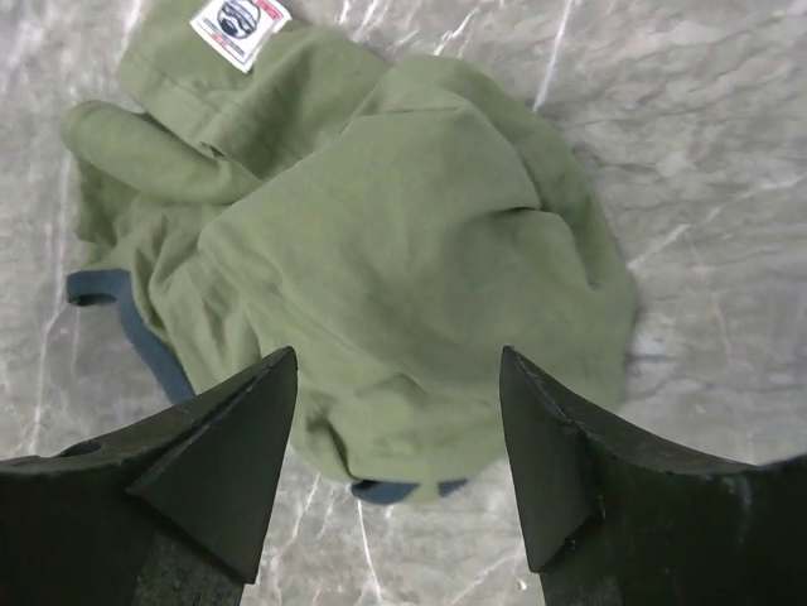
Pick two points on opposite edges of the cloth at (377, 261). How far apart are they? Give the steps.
True size ≈ 33.7 cm
Opposite edges: (82, 105), (622, 390)
Size in the image = sqrt((622 - 82)^2 + (390 - 105)^2) = 611 px
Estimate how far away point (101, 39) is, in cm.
31.4
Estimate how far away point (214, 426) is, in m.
0.090
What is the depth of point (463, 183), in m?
0.181
